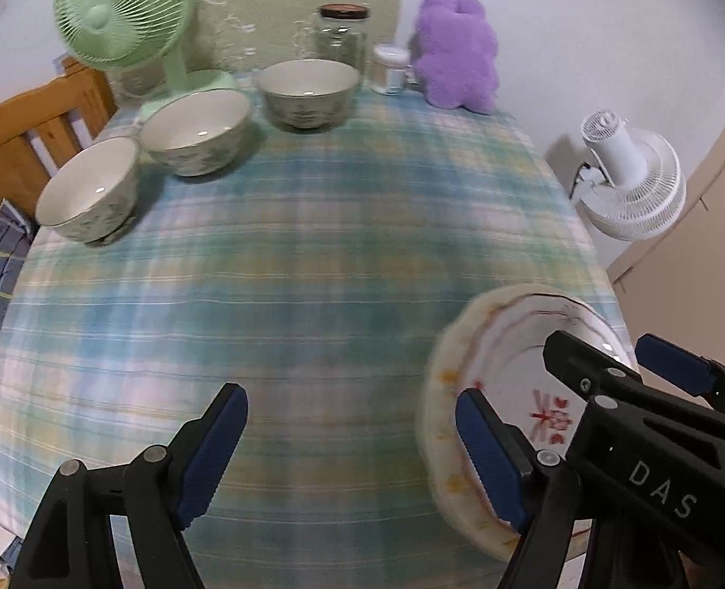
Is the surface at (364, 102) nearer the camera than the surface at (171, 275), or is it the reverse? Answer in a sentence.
The closer one is the surface at (171, 275).
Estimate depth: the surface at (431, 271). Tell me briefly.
Roughly 28.0 centimeters from the viewpoint.
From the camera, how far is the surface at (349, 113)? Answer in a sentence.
The depth is 39.9 centimeters.
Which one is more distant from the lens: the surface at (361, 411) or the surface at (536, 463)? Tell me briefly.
The surface at (361, 411), by depth.
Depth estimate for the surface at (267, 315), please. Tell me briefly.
Around 24.3 centimeters.
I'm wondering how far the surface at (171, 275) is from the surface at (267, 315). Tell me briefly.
Just about 9.9 centimeters.
